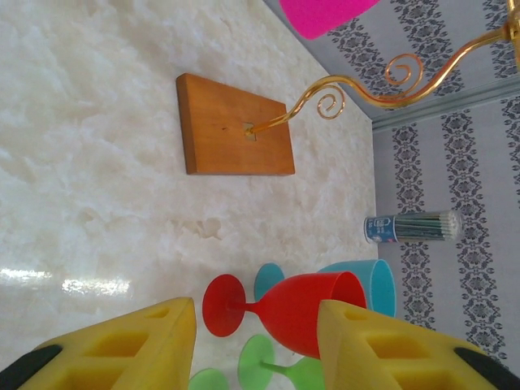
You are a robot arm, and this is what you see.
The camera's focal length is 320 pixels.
**By how much, and which way, is the red disc located at <224, 294> off to the side of the gripper? In mm, please.**
40 to the left

**How far does the TCP still need to travel forward to reach the level of the red disc located at <224, 294>? In mm, please.**
236

